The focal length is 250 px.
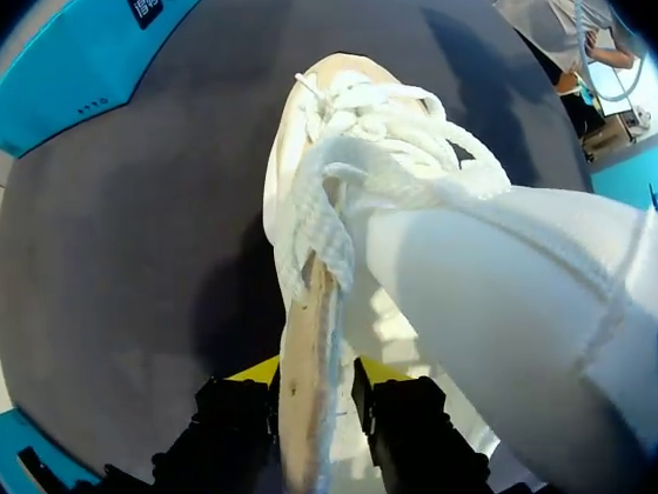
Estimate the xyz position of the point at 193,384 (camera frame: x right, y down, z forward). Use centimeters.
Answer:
(-9.0, 9.0, 12.8)

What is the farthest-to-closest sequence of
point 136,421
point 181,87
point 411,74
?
point 411,74 → point 181,87 → point 136,421

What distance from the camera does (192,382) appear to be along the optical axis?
0.128 metres

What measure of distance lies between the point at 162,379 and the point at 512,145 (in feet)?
1.227

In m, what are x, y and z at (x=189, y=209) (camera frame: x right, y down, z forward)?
(-0.092, -0.026, 0.145)

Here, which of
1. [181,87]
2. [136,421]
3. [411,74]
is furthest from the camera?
[411,74]

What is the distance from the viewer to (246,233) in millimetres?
148

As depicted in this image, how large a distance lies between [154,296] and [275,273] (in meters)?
0.087

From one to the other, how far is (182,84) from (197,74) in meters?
0.016

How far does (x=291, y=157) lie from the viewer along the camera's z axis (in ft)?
0.388

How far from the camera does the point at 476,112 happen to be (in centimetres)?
19.2

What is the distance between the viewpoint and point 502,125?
196 millimetres

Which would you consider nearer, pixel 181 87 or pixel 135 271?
pixel 135 271

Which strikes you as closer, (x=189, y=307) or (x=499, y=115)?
(x=189, y=307)

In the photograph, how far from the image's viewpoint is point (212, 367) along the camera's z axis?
13.2cm

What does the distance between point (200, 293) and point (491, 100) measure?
1.102 feet

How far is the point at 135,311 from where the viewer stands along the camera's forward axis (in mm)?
130

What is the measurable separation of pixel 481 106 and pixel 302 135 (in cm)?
21.1

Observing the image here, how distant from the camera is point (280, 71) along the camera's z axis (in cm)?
17.0

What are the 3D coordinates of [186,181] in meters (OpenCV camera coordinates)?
(-0.098, -0.047, 0.148)

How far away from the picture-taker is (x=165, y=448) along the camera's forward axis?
0.372ft

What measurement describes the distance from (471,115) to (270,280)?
234 mm

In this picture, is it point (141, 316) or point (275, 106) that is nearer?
point (141, 316)
